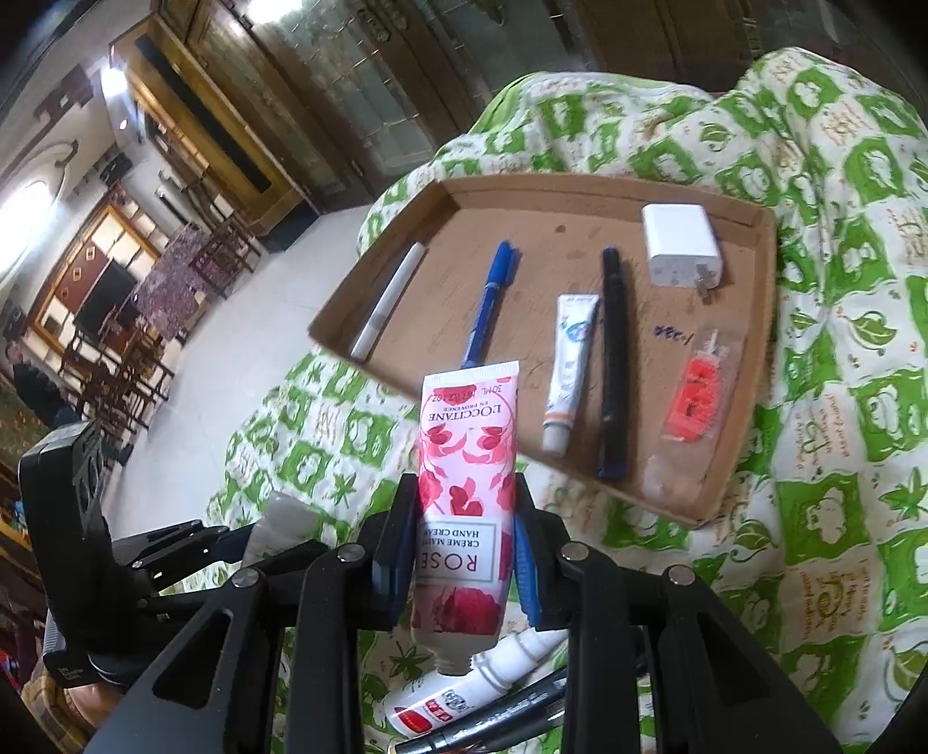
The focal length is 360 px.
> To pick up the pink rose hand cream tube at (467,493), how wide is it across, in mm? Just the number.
27
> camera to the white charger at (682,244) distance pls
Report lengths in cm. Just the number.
17.0
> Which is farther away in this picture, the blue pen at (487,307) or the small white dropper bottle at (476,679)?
blue pen
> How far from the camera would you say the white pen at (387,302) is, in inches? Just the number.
11.5
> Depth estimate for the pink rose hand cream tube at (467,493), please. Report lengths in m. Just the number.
0.101
